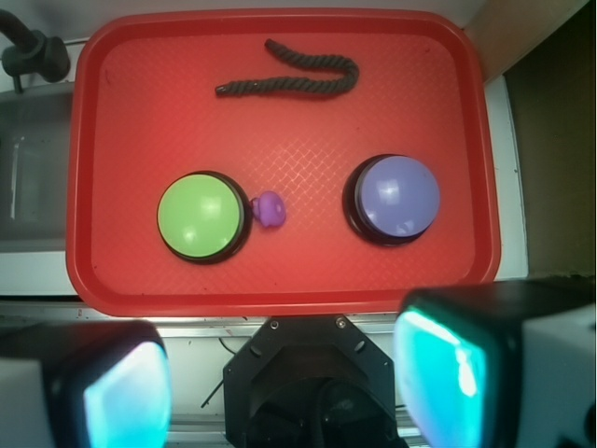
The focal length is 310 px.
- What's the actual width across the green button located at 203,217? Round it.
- The physical width of the green button located at 203,217 comes out to 7 cm.
